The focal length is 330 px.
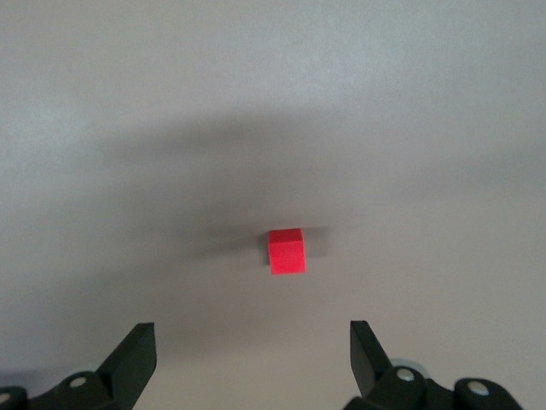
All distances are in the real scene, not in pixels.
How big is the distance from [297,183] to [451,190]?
16.2 cm

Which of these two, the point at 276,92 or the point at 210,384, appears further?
the point at 210,384

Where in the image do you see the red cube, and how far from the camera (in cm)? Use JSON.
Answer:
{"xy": [287, 251], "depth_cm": 33.1}

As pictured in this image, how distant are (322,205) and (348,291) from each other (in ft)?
0.363

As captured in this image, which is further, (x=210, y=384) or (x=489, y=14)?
(x=210, y=384)

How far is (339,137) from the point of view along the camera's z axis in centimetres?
32.7

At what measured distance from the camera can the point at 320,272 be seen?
375 mm

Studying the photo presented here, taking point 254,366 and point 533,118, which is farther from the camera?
point 254,366

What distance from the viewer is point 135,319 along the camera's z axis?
15.59 inches

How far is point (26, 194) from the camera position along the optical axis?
34.7 centimetres

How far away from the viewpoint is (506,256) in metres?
0.366

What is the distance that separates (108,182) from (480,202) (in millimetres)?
392

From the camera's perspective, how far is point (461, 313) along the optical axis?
390 millimetres

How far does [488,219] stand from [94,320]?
46.8 cm

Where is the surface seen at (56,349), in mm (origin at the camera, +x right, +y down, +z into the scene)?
(-274, 180, 410)

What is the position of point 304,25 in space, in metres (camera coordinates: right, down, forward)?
(0.026, -0.163, 0.295)

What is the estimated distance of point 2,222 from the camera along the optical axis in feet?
1.171

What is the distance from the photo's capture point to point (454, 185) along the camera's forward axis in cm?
34.2
